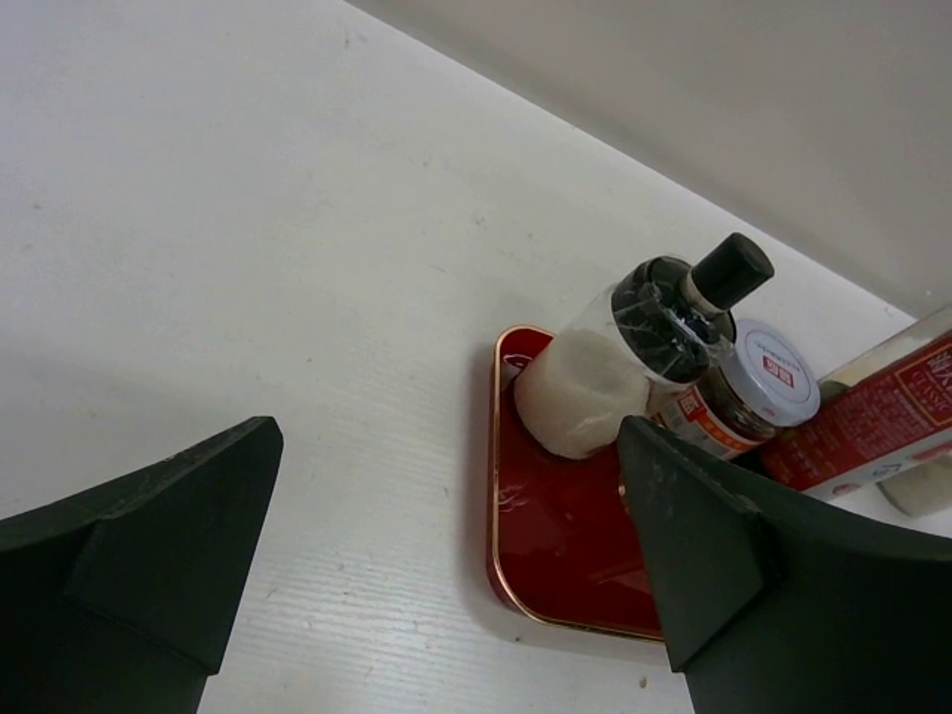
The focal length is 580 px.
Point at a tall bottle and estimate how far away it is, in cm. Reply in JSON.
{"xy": [656, 327], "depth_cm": 25.0}
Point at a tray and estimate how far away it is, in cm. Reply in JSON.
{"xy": [563, 554], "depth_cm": 29.2}
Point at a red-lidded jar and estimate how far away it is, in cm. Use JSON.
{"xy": [762, 390], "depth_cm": 28.2}
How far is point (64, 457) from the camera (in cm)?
21.5
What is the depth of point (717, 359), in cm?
25.5
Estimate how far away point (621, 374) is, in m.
0.269
